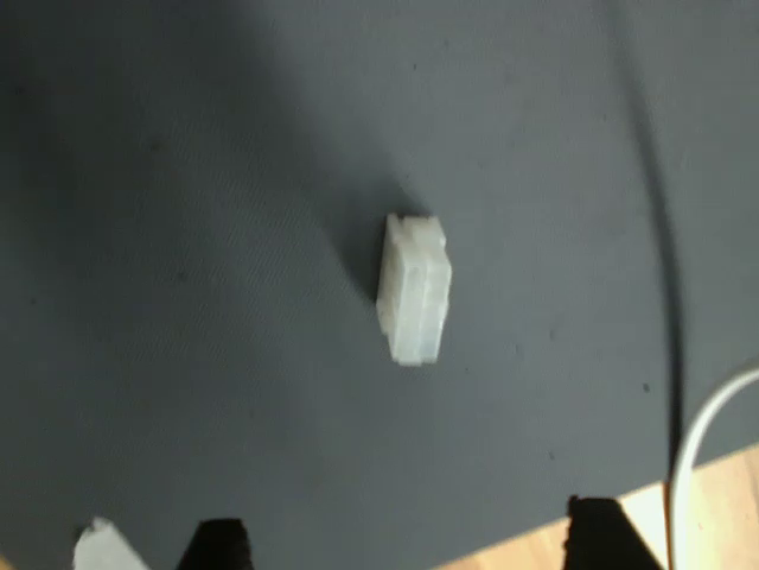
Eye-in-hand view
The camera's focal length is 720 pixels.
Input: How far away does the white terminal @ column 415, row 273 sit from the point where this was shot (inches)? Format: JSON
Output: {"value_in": 6.1}
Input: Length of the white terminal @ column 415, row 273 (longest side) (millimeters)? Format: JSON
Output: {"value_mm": 34}
